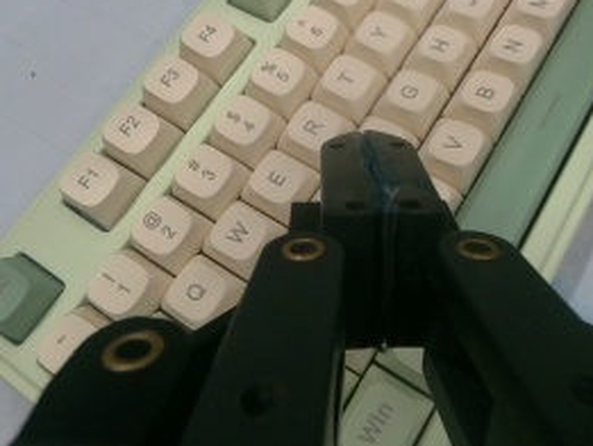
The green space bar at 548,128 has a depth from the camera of 130 millimeters.
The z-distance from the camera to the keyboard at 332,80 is 146 millimeters.
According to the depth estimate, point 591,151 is 132 millimeters from the camera.
